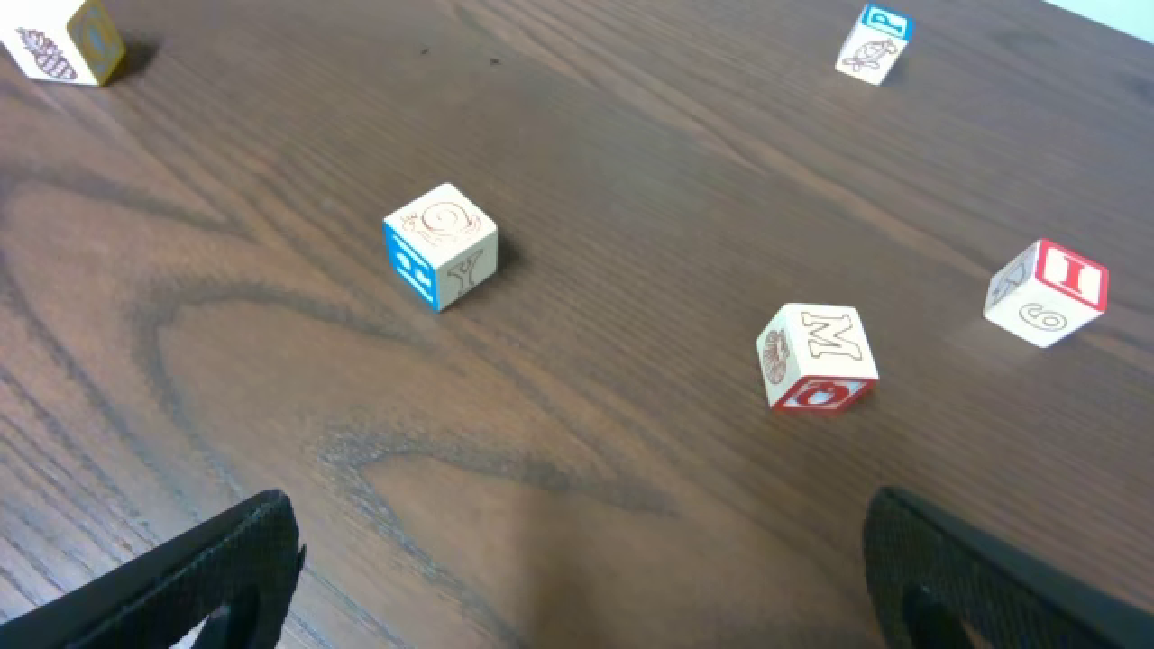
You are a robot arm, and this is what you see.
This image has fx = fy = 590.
[request] What is the distance between the camera and the red-and-white block at pixel [819, 370]?
[reply] about 7.9 in
[request] Planning a pinch grasp on the pale cube at pixel [439, 231]: how wide is it?
[reply] about 1.6 in
[request] Width across the red-and-white block at pixel [819, 370], please.
[reply] about 1.5 in
[request] Can you estimate how far the red-and-white block at pixel [819, 370] is from the pale cube at pixel [439, 231]?
[reply] about 5.6 in
